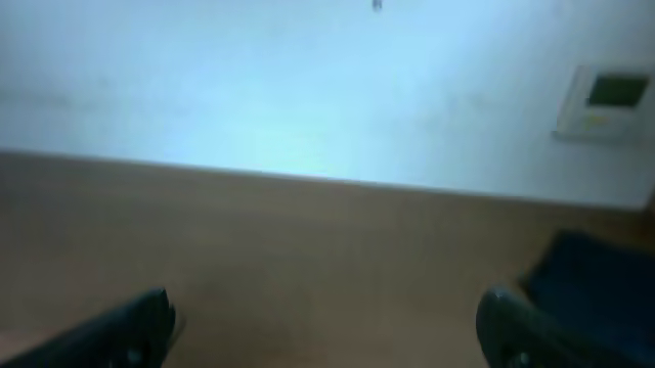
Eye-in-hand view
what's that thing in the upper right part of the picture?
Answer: a pale panel with a dark screen
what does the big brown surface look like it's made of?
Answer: it looks like it could be wood, though it's too blurry to be sure.
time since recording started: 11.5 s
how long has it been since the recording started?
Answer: 11.5 seconds
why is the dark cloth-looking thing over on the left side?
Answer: it's actually on the right side
which is deeper the navy garment at (594, 281) or the spot at pixel (114, 23)
Answer: The more distant is the spot at pixel (114, 23).
